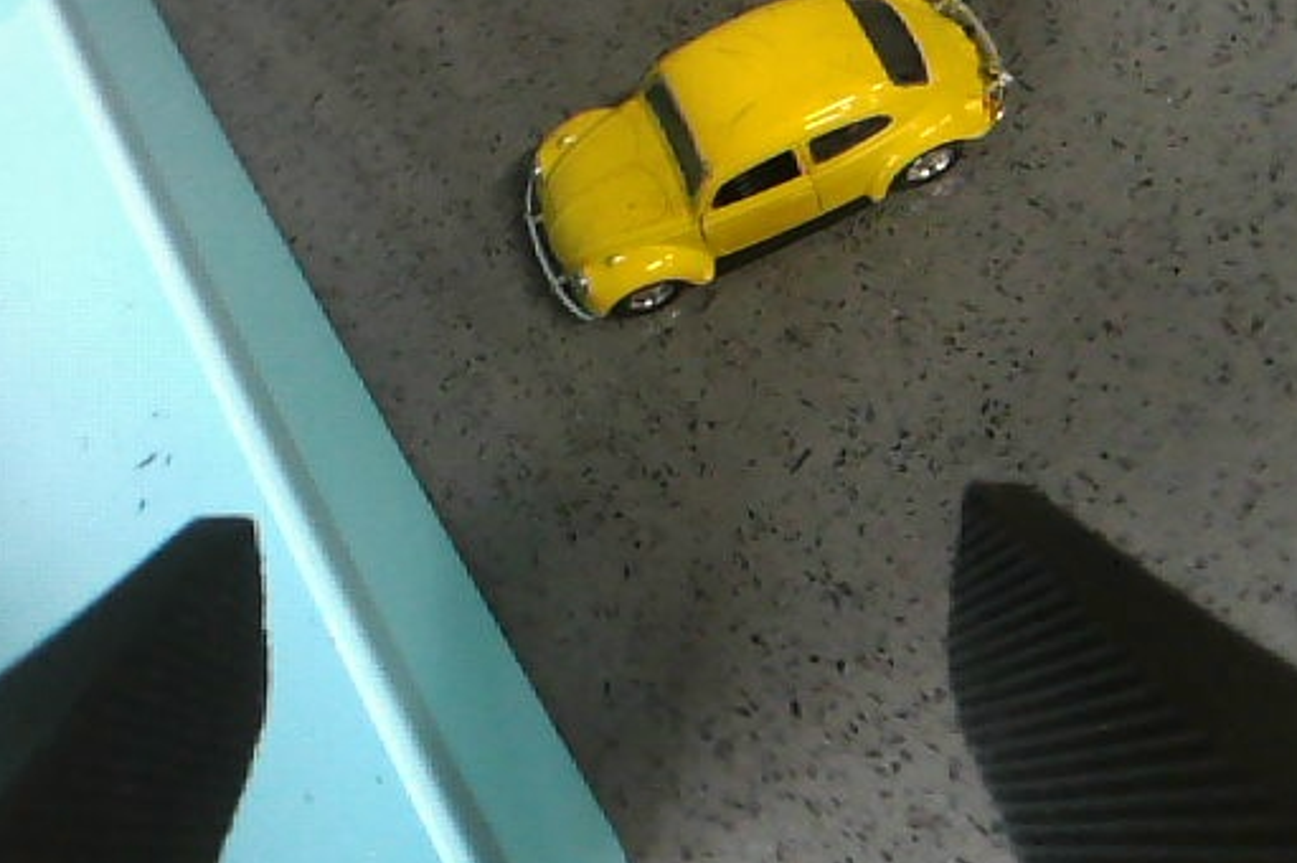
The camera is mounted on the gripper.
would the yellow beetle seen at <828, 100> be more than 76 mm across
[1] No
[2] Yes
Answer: [1] No
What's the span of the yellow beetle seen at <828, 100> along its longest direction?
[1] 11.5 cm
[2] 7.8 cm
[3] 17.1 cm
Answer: [1] 11.5 cm
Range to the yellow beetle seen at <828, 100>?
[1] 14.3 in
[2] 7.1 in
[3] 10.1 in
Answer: [3] 10.1 in
